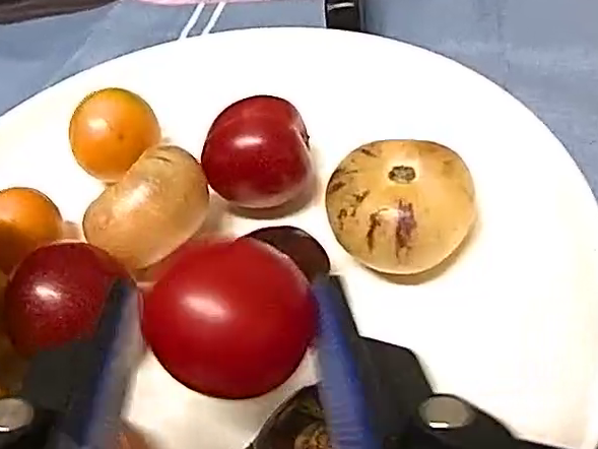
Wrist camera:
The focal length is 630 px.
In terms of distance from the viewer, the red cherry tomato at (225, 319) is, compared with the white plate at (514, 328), closer.
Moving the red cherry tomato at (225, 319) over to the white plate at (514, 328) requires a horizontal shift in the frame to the right.
